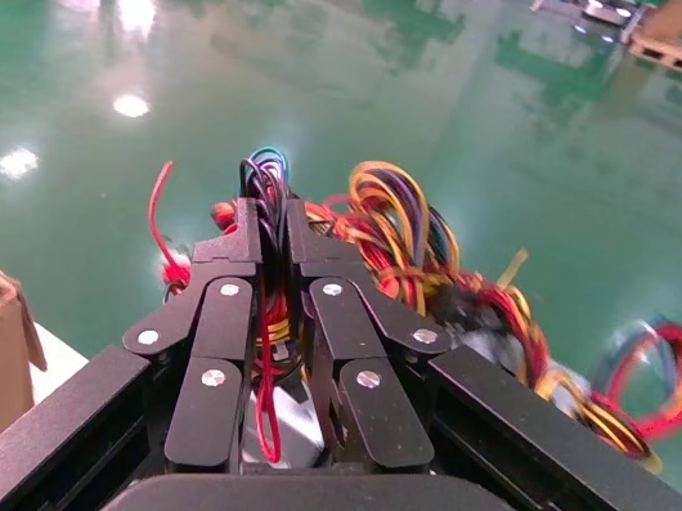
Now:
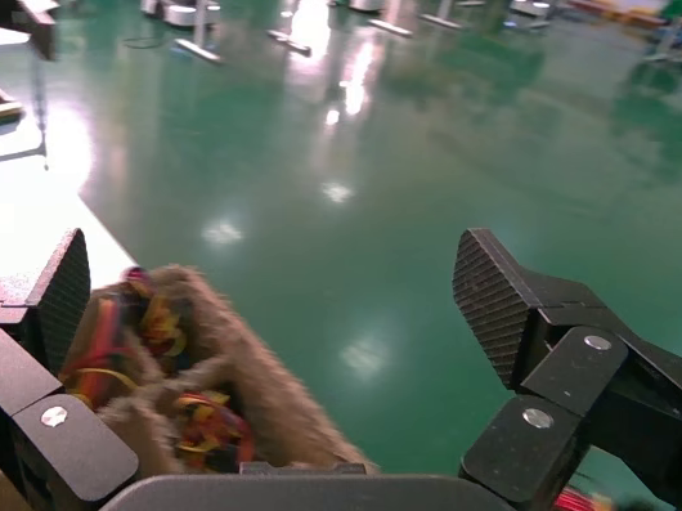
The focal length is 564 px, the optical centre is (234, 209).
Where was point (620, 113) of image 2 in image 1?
[369, 9]
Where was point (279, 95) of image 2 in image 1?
[44, 4]
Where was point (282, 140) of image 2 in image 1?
[47, 50]
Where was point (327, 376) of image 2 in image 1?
[105, 271]
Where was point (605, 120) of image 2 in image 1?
[352, 13]
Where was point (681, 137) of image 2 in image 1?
[410, 25]
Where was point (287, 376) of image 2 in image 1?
out of view
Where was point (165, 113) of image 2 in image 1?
out of view
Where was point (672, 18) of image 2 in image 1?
out of view
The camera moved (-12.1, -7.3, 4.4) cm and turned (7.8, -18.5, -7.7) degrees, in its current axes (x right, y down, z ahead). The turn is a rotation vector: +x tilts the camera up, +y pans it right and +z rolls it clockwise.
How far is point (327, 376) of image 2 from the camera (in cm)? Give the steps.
Match in image 1: (105, 271)
Lens distortion: small
With the camera's turn undone = (105, 271) rotated by (-7.8, 18.5, 7.7) degrees = (276, 343)
Shift in x = 276 − 327 = -51 px
Pixels from centre = 276 − 234 = 42 px
Depth = (focal length × move right − pixels from centre × move ahead) / shift = (564 × (-12.1) − 42 × 4.4) / (-51) = (-6824.4 − 184.8) / (-51) = -7009.2 / (-51) = 137.4 cm
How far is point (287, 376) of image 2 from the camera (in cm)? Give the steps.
Match in image 1: out of view, so can't triangulate
Estimated depth ≈ 42.7 cm
